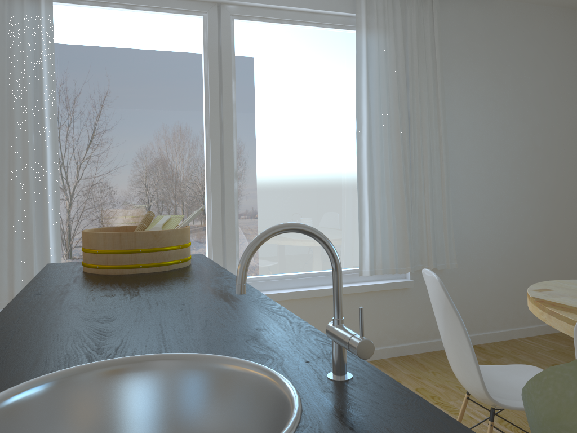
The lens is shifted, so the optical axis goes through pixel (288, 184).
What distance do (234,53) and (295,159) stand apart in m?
0.83

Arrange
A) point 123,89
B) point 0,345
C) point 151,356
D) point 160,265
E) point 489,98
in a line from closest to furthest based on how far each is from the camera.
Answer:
point 151,356 < point 0,345 < point 160,265 < point 123,89 < point 489,98

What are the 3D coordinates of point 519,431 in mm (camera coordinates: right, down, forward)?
(1143, 1215, 2464)

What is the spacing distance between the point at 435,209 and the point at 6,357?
3238mm

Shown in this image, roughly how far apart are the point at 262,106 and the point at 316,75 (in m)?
0.47

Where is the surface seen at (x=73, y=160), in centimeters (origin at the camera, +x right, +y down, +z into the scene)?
(-130, -14, 301)

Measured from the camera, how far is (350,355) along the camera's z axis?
774mm

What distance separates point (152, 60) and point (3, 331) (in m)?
2.48

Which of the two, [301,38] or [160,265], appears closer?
[160,265]

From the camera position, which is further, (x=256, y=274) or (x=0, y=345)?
(x=256, y=274)

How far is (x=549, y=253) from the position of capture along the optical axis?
4.10 m

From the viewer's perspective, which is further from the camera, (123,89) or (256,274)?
(256,274)

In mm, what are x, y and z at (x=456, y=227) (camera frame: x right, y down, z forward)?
(1277, 323, 3798)

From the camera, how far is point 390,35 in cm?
356

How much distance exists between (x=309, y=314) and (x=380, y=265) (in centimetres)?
60

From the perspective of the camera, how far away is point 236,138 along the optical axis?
3.33 meters

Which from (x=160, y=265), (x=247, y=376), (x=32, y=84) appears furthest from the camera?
(x=32, y=84)

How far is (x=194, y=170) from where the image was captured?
3246 mm

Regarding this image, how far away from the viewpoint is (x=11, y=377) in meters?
0.71

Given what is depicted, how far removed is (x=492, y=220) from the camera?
12.8ft

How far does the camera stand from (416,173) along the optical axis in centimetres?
361

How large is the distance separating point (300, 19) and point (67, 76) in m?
1.57

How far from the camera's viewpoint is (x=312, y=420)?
556 mm
